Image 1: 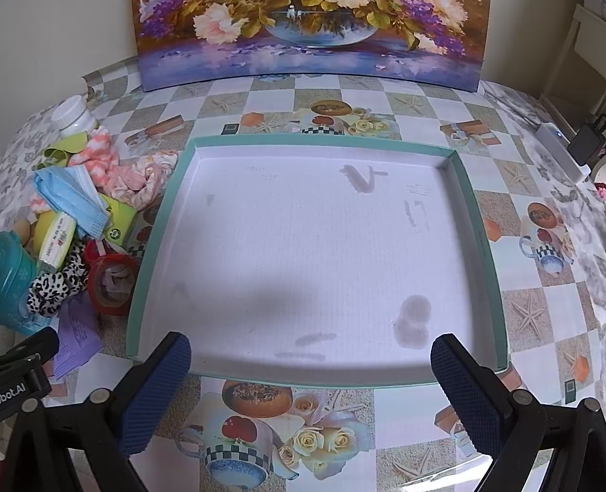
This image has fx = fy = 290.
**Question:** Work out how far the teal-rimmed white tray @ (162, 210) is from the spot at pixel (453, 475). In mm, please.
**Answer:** The real-world distance between the teal-rimmed white tray @ (162, 210) and the spot at pixel (453, 475) is approximately 343 millimetres.

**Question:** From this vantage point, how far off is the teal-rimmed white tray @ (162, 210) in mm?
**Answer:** Along the camera's viewing axis, the teal-rimmed white tray @ (162, 210) is 245 millimetres out.

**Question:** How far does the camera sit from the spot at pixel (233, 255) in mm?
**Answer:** The picture puts the spot at pixel (233, 255) at a depth of 249 millimetres.

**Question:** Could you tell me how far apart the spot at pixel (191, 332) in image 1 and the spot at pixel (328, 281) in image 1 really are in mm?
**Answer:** distance from the spot at pixel (191, 332) in image 1 to the spot at pixel (328, 281) in image 1 is roughly 121 millimetres

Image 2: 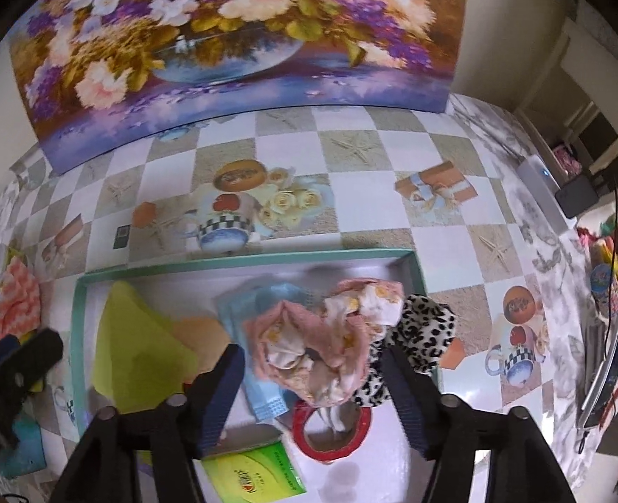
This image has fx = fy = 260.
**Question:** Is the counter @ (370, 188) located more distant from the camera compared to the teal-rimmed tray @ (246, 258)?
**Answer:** Yes.

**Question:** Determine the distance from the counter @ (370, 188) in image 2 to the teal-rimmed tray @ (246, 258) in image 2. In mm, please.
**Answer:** The direct distance between the counter @ (370, 188) in image 2 and the teal-rimmed tray @ (246, 258) in image 2 works out to 133 millimetres.

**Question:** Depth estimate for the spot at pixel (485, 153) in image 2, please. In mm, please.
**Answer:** The camera sees the spot at pixel (485, 153) in image 2 at a depth of 272 millimetres.

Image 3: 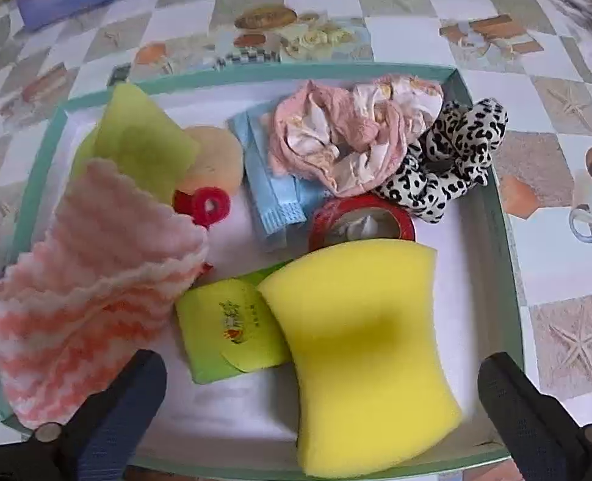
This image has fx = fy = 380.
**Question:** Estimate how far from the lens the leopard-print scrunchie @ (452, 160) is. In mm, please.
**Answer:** The leopard-print scrunchie @ (452, 160) appears at a camera distance of 191 millimetres.

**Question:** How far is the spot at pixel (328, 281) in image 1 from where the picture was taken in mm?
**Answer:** By my estimate, the spot at pixel (328, 281) in image 1 is 237 millimetres from the camera.

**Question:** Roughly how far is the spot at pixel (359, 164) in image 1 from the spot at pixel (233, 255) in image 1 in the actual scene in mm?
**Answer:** The 3D distance between the spot at pixel (359, 164) in image 1 and the spot at pixel (233, 255) in image 1 comes to 164 millimetres.

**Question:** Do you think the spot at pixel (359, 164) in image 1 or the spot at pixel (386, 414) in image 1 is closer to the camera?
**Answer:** Depth-wise, of the spot at pixel (359, 164) in image 1 and the spot at pixel (386, 414) in image 1, the nearer is the spot at pixel (386, 414) in image 1.

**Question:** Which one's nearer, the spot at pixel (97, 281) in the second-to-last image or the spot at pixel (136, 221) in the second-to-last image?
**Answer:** Measured from the camera, the closer of the spot at pixel (97, 281) in the second-to-last image and the spot at pixel (136, 221) in the second-to-last image is the spot at pixel (97, 281) in the second-to-last image.

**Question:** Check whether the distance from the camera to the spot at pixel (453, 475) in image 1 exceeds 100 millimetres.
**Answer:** Yes.

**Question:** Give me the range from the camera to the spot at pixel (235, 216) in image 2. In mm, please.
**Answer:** Along the camera's viewing axis, the spot at pixel (235, 216) in image 2 is 224 millimetres out.

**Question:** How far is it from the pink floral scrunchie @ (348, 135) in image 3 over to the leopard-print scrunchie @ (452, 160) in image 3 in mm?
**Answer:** The Euclidean distance from the pink floral scrunchie @ (348, 135) in image 3 to the leopard-print scrunchie @ (452, 160) in image 3 measures 61 millimetres.

